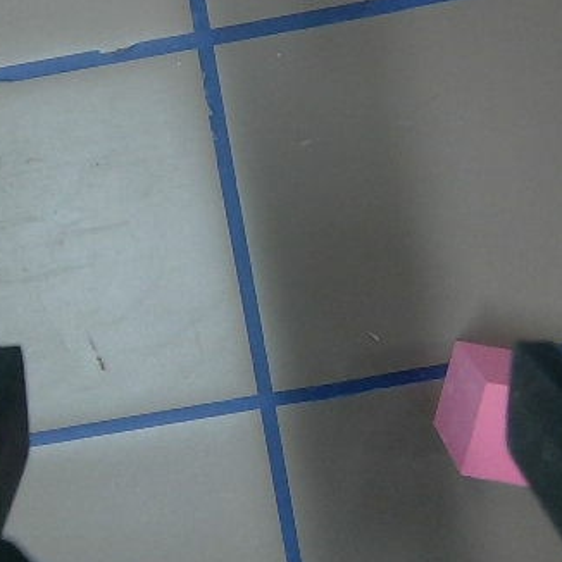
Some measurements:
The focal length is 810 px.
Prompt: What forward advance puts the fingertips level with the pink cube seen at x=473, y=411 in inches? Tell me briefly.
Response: About 11.0 inches.

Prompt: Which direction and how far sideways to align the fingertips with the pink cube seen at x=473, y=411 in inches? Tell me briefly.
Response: 5.3 inches to the right.

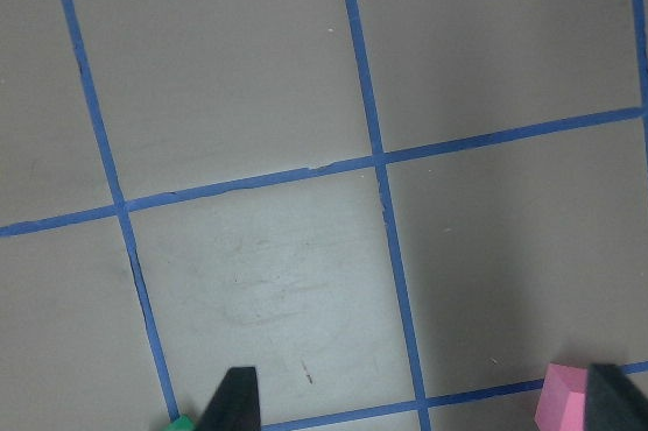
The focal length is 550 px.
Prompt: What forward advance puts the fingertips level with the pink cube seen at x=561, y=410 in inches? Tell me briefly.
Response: About 11.0 inches.

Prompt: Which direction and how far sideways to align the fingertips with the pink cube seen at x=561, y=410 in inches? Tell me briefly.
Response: 5.3 inches to the right.

